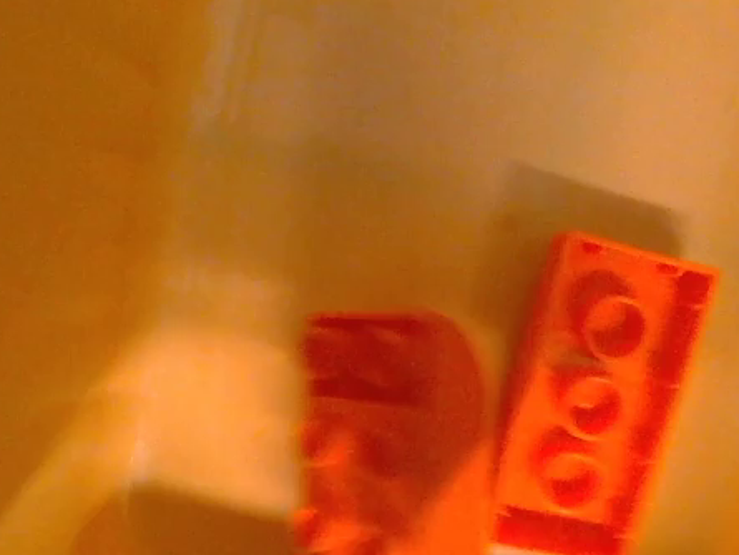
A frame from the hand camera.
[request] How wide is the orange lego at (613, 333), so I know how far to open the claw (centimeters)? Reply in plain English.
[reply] Measured across, the orange lego at (613, 333) comes to 3.2 centimeters.
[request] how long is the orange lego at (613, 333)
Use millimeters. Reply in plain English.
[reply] The actual length of the orange lego at (613, 333) is close to 63 millimeters.
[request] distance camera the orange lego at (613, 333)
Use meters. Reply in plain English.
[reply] The orange lego at (613, 333) sits 0.128 meters from the camera.
